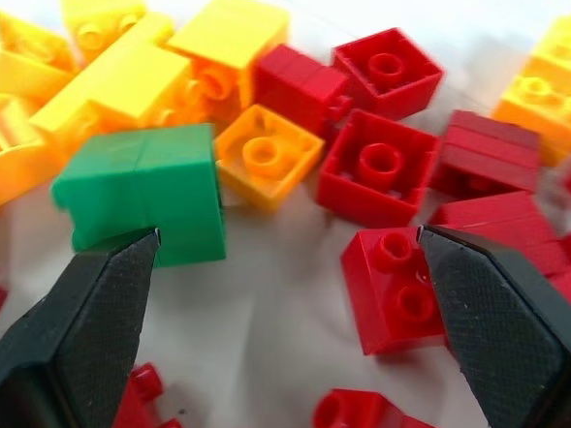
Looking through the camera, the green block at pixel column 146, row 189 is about 0.10 m away.
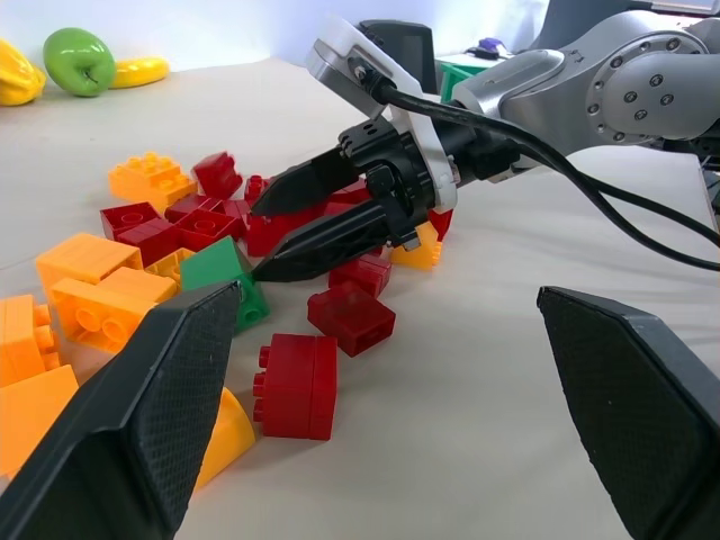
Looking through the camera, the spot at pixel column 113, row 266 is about 0.21 m away.
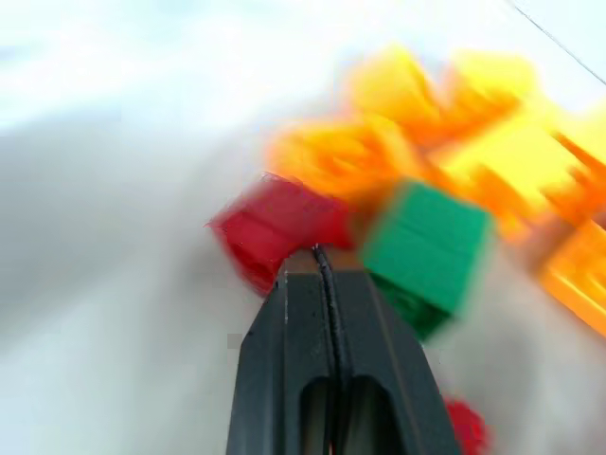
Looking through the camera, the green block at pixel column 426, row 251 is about 0.10 m away.
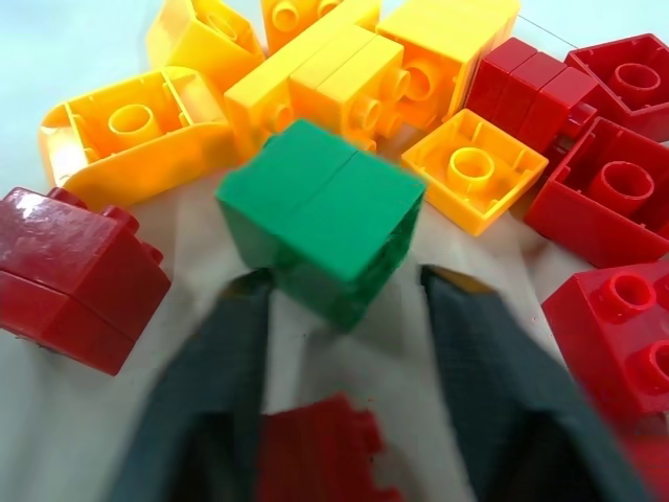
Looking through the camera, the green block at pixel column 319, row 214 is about 0.09 m away.
